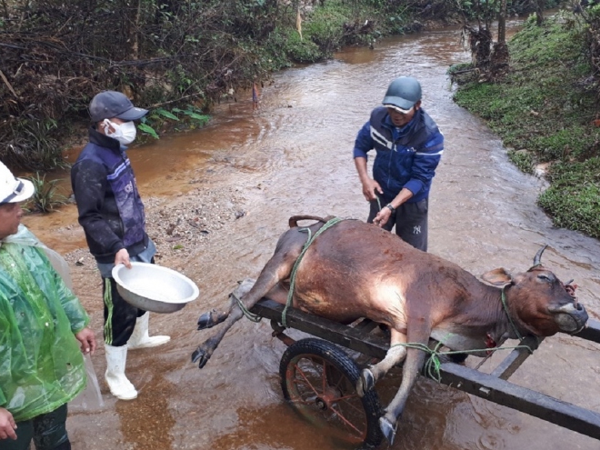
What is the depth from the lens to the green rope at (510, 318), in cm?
322.0
